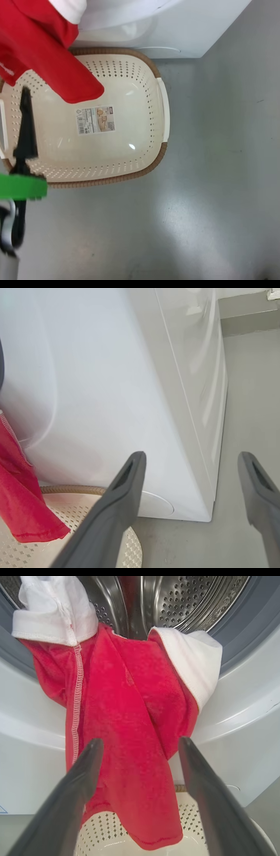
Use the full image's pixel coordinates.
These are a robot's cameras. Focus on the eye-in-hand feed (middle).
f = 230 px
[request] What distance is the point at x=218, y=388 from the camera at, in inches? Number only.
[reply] 18.0
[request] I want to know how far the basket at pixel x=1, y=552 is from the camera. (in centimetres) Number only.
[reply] 45.1
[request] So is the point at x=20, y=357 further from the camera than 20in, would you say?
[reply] no
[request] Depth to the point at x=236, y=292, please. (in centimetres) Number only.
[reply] 89.5
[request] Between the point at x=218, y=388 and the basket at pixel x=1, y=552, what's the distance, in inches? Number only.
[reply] 19.6
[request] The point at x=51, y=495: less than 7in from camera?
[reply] no
